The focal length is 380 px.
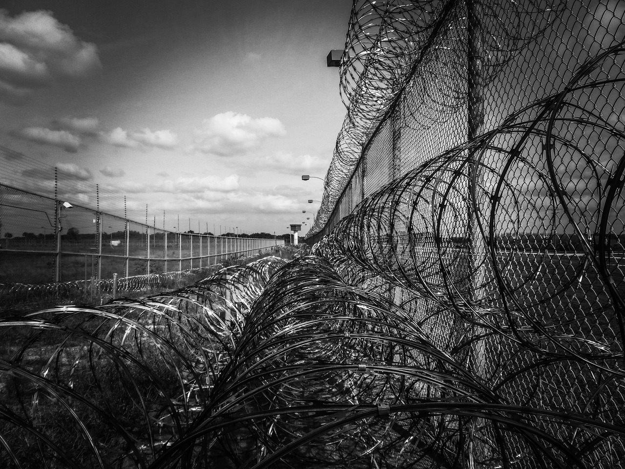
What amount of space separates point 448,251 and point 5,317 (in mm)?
3587

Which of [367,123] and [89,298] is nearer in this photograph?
[367,123]

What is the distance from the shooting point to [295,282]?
377 cm

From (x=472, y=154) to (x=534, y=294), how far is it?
44.6 inches

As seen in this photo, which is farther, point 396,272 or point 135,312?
point 135,312

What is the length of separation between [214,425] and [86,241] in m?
13.5

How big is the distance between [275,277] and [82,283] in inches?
324

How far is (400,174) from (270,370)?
14.7 feet

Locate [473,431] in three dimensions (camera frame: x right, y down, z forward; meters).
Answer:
(0.75, 0.92, 1.77)

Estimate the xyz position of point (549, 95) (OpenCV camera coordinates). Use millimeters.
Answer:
(1391, -818, 2229)

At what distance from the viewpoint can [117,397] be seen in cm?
440

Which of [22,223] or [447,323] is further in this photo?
[22,223]

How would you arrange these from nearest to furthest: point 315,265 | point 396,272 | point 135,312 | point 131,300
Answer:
point 131,300
point 396,272
point 315,265
point 135,312

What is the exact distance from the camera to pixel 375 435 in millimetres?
3238

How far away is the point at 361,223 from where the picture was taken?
3.95 meters

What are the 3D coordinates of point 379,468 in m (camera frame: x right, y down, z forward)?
(0.52, 1.81, 2.93)

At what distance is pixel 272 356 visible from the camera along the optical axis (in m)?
1.58

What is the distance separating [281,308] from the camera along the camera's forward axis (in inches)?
95.4

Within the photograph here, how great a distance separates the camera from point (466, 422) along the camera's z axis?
1.75 m

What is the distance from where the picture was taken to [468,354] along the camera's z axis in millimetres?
2467

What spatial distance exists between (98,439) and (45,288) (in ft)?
26.4

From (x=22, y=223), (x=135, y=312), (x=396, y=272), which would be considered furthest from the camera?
(x=22, y=223)

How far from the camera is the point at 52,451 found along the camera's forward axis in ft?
11.0
